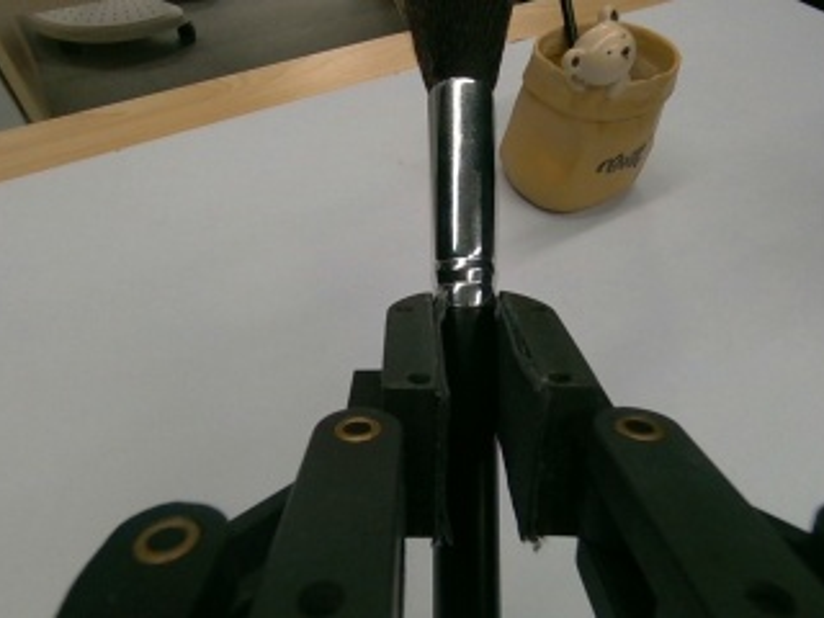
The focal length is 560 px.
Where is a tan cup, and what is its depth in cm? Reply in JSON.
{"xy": [578, 135], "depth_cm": 28.0}
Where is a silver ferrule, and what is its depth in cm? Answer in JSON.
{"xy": [459, 96], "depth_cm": 9.3}
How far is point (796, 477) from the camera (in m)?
0.220
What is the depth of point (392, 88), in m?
0.404
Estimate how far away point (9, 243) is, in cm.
29.5
